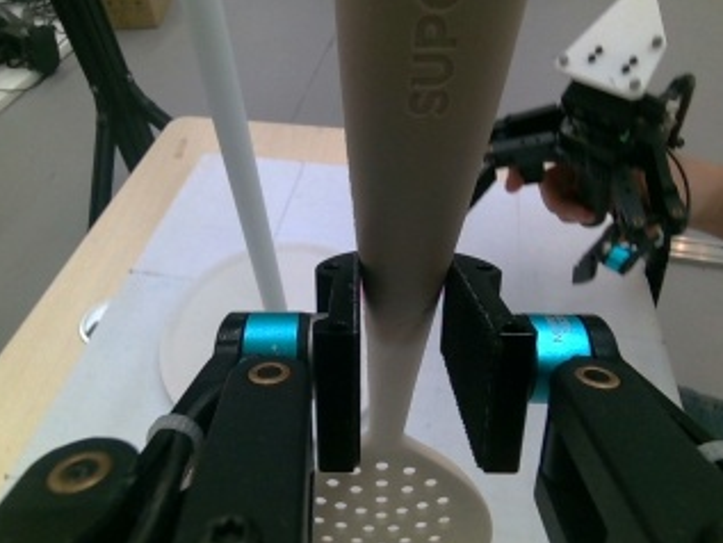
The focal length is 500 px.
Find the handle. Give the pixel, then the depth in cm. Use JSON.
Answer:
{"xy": [420, 135], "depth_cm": 6.9}

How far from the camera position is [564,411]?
2.68 inches

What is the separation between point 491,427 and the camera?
85mm

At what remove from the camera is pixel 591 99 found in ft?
1.04

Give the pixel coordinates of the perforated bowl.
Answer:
[402, 507]

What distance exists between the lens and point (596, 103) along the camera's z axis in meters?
0.32

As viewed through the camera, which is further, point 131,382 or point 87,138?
point 87,138

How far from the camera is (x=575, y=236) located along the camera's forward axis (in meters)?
0.52

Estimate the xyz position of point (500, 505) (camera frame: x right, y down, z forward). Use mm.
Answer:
(98, 165, 350)

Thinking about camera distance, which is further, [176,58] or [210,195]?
[176,58]

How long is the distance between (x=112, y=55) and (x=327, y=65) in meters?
0.95

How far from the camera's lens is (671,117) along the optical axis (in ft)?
1.06

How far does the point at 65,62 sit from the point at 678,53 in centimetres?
248.3

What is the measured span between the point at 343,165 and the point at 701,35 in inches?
85.39

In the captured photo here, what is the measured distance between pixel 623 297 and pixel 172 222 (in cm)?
46.5

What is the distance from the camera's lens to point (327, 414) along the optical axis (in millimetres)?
82

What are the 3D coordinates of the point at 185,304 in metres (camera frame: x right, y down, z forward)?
(-0.160, 0.030, 0.449)

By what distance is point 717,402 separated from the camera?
49.3 centimetres

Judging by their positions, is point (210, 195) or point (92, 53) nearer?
point (210, 195)
